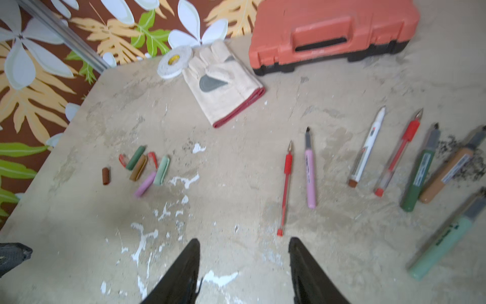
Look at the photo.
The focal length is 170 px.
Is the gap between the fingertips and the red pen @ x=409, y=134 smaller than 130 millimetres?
no
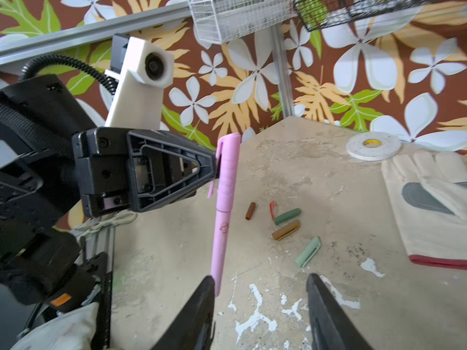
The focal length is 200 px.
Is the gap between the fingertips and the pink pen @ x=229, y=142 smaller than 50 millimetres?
no
